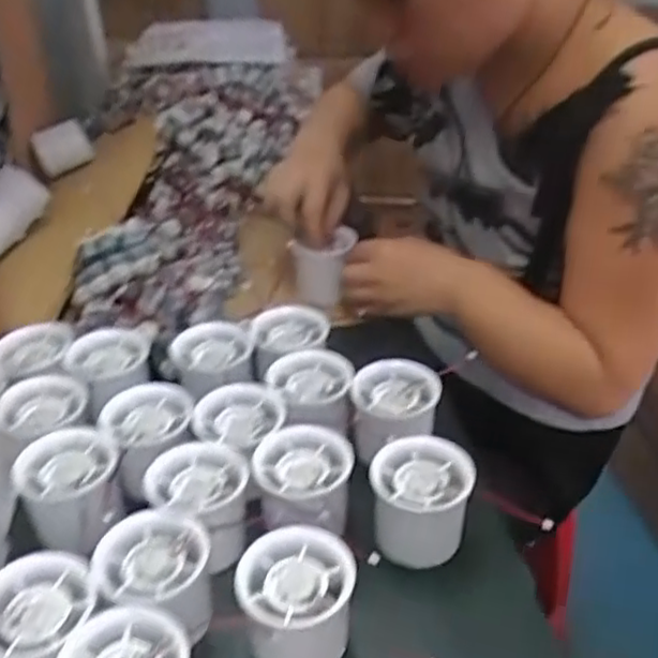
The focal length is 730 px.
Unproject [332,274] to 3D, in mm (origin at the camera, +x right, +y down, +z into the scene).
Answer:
(3, -49, 656)

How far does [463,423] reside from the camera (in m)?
0.723

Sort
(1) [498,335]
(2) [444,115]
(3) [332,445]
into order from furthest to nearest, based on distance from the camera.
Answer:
(2) [444,115] → (1) [498,335] → (3) [332,445]

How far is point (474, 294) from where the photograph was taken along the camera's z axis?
1.876 ft

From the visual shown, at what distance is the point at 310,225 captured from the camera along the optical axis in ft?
2.107

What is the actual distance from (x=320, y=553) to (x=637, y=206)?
0.319 metres

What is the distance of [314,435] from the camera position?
0.441 m

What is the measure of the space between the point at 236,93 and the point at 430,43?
0.320 meters

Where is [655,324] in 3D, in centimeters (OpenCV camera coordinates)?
(23.5, -0.3, 52.6)

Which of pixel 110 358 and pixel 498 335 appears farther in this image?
pixel 498 335

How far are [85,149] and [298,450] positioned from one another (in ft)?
1.898

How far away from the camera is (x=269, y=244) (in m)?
0.787

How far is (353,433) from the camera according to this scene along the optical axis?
1.544ft

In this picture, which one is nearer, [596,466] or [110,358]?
[110,358]

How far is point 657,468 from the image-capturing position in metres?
1.105

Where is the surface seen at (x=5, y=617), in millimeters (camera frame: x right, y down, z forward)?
(-154, 137, 344)

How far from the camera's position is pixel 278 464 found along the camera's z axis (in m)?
0.430

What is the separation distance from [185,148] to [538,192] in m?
0.422

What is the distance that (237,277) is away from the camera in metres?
0.677

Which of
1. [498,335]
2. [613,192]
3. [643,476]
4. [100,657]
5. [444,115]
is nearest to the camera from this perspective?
[100,657]

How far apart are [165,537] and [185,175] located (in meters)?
0.522

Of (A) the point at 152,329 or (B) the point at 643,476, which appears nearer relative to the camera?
(A) the point at 152,329

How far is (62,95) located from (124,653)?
33.36 inches
